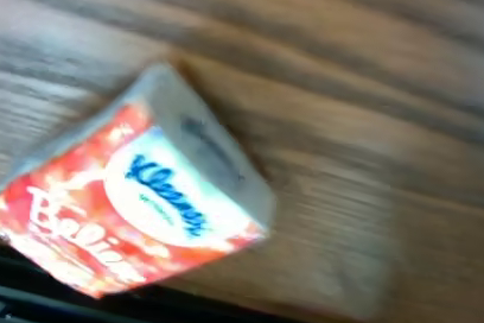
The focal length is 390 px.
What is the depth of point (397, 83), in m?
0.101
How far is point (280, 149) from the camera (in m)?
0.118
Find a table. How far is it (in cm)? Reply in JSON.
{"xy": [428, 170], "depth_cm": 11.7}
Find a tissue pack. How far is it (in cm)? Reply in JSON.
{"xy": [131, 195], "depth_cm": 9.3}
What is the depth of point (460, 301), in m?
0.155
